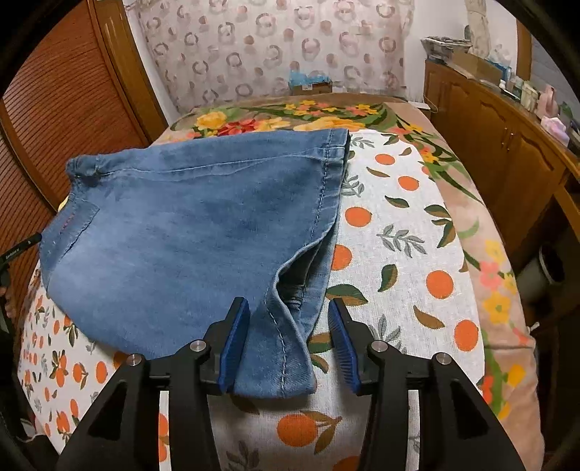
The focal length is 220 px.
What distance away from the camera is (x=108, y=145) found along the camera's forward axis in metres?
0.77

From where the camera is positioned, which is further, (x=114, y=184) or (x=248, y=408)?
(x=114, y=184)

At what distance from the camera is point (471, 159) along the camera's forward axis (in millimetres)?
983

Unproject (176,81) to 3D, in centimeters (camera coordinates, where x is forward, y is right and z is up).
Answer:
(144.6, -103.8, 153.0)

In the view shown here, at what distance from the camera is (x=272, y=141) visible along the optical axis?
210 millimetres

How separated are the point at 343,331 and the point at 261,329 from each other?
1.73 inches

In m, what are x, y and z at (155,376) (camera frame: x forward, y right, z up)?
(0.064, -0.050, -0.048)

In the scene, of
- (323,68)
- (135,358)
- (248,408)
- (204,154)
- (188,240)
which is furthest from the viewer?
(323,68)

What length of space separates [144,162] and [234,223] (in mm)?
192

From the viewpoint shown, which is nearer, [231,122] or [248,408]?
[248,408]

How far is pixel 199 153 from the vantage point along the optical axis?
22.3 cm

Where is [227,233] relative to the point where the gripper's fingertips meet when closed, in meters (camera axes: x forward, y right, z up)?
(0.036, -0.048, 0.048)

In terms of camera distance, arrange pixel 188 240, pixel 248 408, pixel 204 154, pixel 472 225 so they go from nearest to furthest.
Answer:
pixel 248 408 → pixel 188 240 → pixel 204 154 → pixel 472 225

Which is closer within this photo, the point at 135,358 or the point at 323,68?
the point at 135,358

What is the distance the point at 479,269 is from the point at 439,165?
0.40m

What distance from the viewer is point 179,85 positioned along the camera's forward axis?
1.49 meters

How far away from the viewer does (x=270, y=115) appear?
3.157ft

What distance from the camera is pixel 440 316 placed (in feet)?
0.37

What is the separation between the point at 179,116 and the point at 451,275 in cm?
242.7

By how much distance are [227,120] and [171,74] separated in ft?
4.07

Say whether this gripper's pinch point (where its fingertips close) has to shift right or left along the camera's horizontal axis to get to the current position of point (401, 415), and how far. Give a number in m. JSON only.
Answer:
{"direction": "right", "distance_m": 0.031}

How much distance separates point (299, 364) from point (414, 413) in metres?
0.07

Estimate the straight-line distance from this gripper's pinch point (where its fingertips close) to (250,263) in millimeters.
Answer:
41

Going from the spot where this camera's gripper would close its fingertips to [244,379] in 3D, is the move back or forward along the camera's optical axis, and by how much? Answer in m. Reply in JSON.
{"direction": "back", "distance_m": 0.034}

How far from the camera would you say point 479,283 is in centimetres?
35.0

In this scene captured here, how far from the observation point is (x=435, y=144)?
2.230 feet

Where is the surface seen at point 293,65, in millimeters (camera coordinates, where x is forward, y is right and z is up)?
(1357, 32, 1446)
